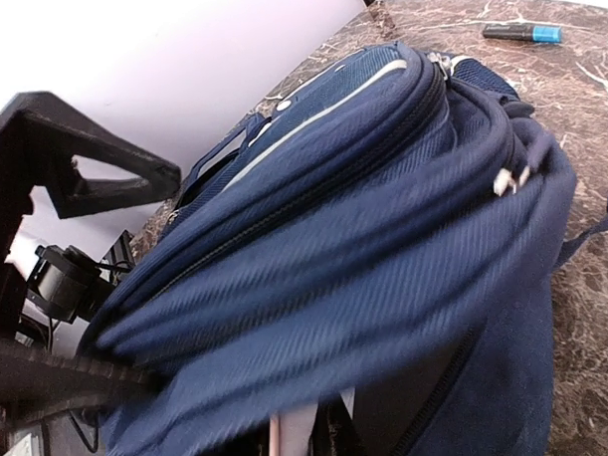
Now find how far the spot at pixel column 449, row 273 is from the spot at pixel column 543, row 46. [cm]
40.9 cm
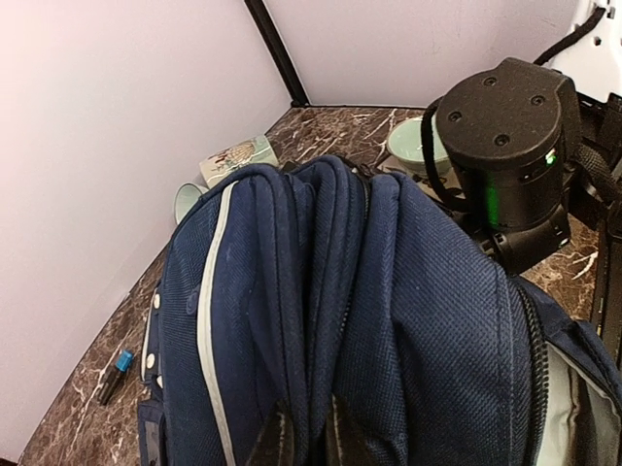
Now find how far the spot at pixel column 293, row 390 is from the spot at pixel column 148, row 210. [cm]
63.8 cm
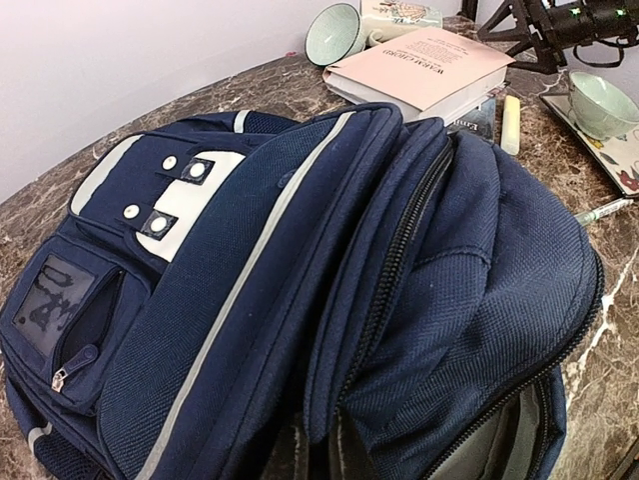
Now find how far the spot at pixel column 159, row 226 is from the spot at pixel column 292, row 300. [cm]
19.1 cm
